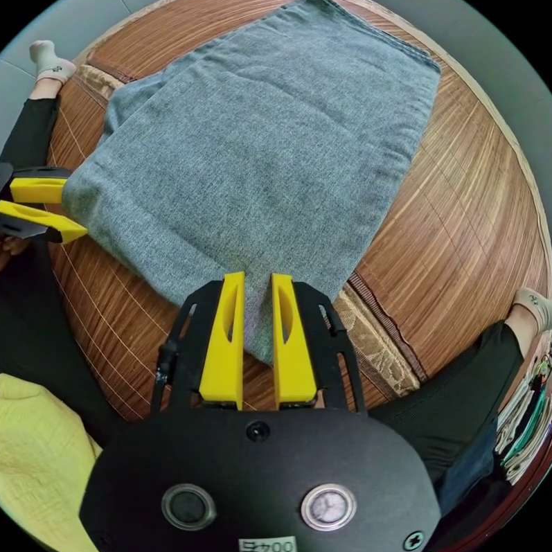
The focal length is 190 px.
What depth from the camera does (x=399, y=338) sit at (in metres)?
0.18

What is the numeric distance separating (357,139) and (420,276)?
0.15 m

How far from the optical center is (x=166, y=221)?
0.14 meters

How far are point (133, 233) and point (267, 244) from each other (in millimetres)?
115

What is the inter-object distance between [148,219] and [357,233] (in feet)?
0.57

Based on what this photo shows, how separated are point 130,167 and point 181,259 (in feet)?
0.36

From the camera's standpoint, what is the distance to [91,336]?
17.3 centimetres

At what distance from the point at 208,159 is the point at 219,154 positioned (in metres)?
0.01

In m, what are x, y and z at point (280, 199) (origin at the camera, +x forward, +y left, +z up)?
(0.148, -0.004, 0.062)

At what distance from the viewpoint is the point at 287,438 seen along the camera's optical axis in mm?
41

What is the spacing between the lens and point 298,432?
42 millimetres

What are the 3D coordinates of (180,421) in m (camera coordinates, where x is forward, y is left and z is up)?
(0.041, 0.027, -0.042)

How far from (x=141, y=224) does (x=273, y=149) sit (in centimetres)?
12.9

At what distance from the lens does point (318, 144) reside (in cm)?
14.9

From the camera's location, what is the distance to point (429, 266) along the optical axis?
176mm

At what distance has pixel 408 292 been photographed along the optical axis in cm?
17.7

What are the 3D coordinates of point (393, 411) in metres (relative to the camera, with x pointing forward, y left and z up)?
(0.164, -0.138, -0.152)

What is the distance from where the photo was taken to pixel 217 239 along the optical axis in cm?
14.4
